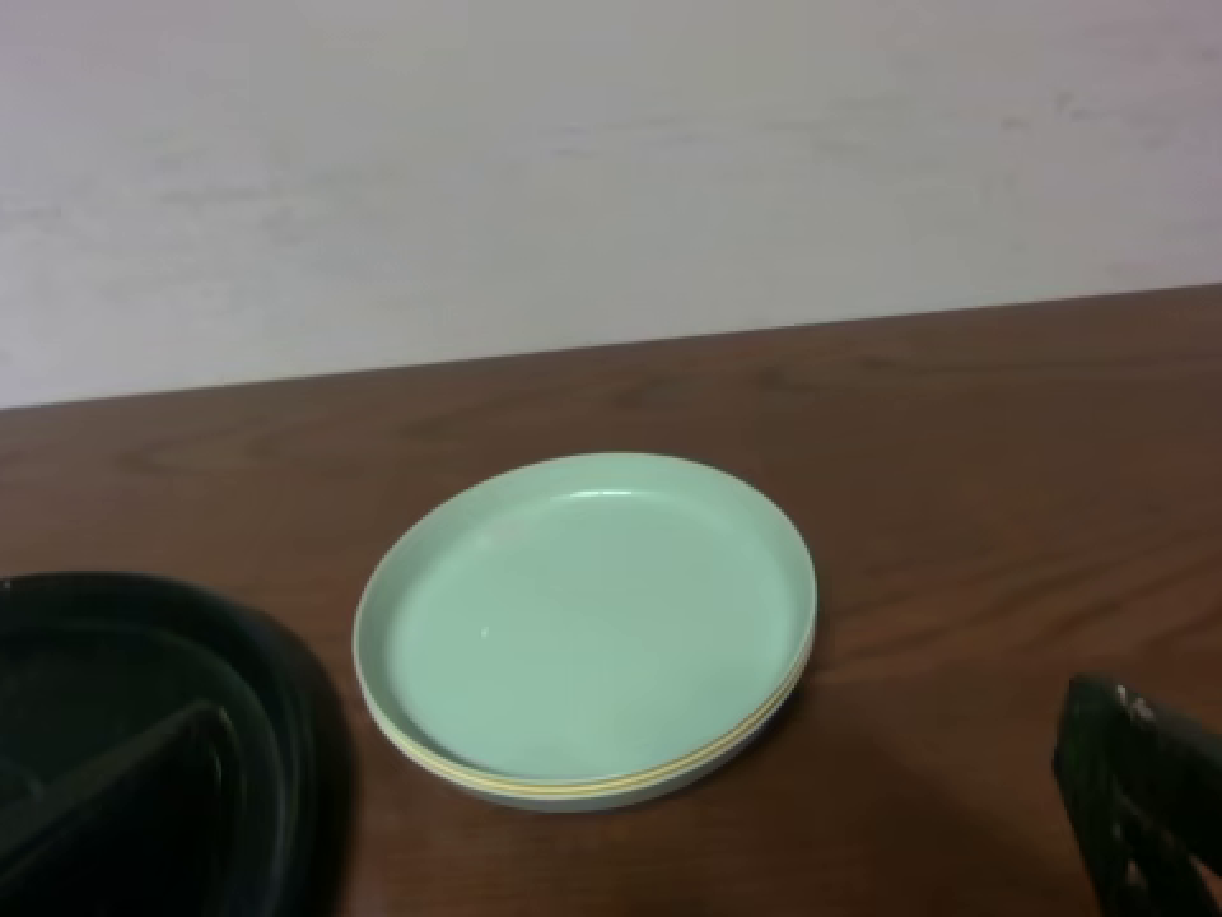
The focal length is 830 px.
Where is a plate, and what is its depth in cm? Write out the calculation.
Location: (584, 622)
Edges: (355, 630), (810, 630)
Apparent size = 810 - 355 = 455 px
Actual size: about 17.7 cm
Distance = focal length * actual size / apparent size = 830 * 17.7 / 455 = 32.3 cm
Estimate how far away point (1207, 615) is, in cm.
32.3
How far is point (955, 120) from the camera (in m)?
0.519
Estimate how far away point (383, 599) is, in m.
0.343
